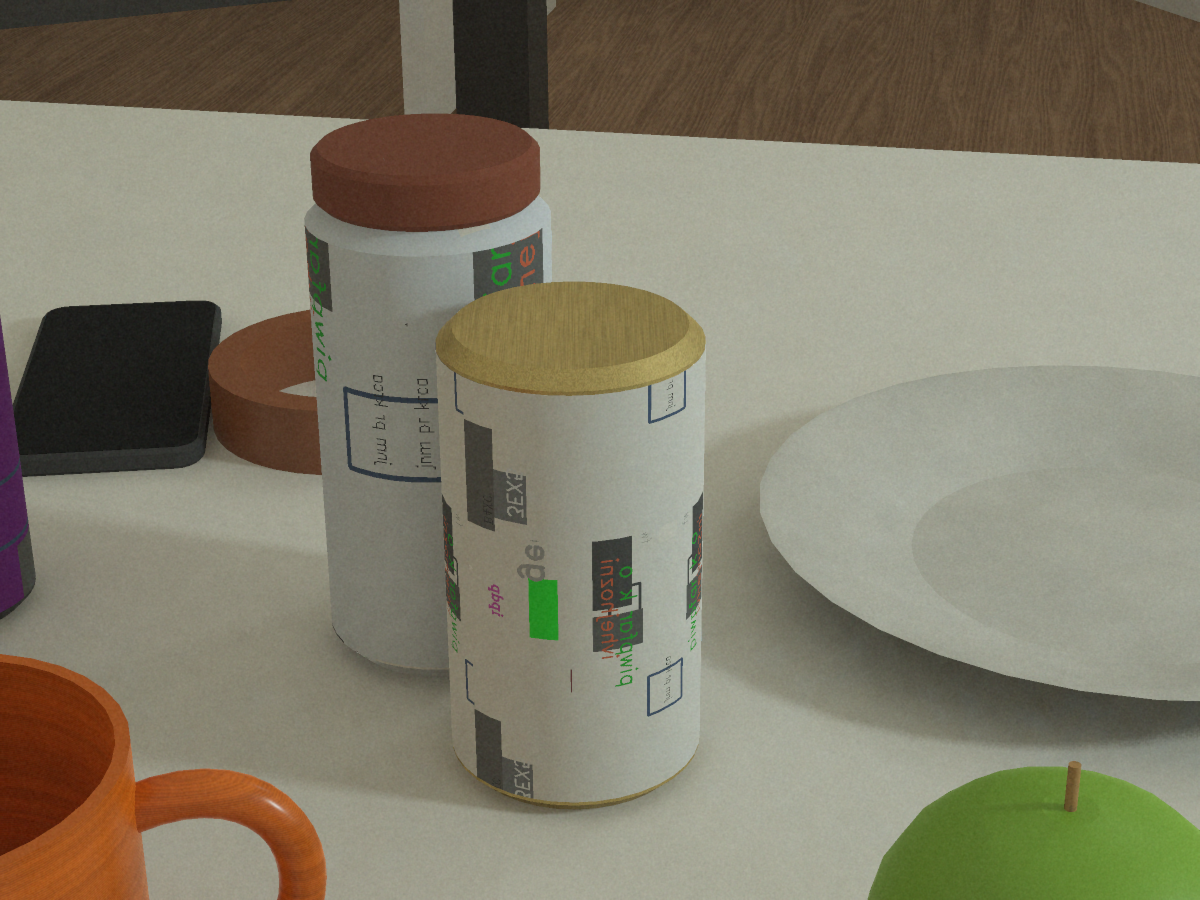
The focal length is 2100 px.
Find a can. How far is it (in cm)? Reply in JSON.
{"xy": [573, 539], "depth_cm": 49.9}
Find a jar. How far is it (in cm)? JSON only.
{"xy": [376, 325], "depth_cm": 54.7}
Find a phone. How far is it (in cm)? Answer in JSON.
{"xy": [117, 388], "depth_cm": 76.5}
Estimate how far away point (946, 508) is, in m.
0.681
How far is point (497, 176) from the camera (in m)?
0.538
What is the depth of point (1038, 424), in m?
0.723
